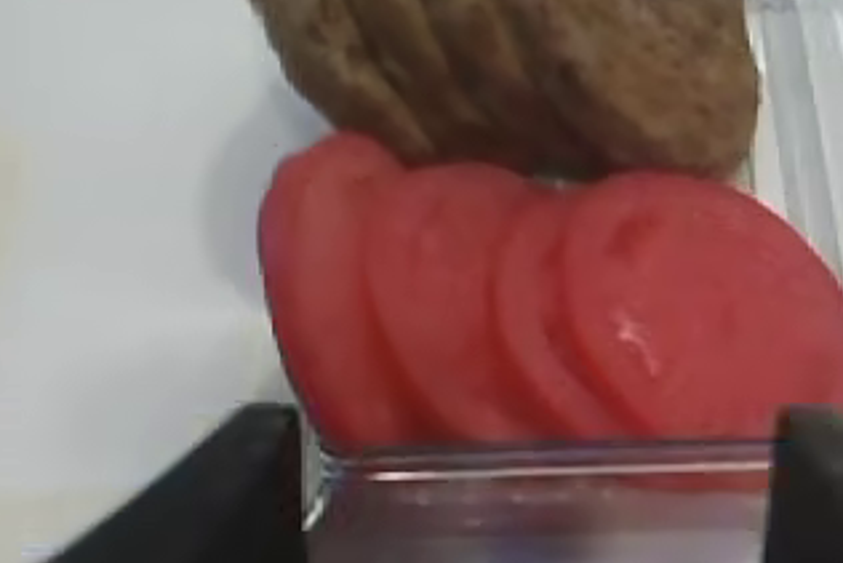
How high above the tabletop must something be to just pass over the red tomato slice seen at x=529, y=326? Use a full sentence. The top of the red tomato slice seen at x=529, y=326 is 1.7 inches above the tabletop.
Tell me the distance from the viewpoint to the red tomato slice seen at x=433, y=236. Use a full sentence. Measured from the camera, the red tomato slice seen at x=433, y=236 is 11.8 inches away.
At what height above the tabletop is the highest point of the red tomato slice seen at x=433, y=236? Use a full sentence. Measured up from the tabletop, the highest point of the red tomato slice seen at x=433, y=236 is at 2.2 inches.
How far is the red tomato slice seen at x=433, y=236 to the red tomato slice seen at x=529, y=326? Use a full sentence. The distance from the red tomato slice seen at x=433, y=236 to the red tomato slice seen at x=529, y=326 is 1.2 inches.
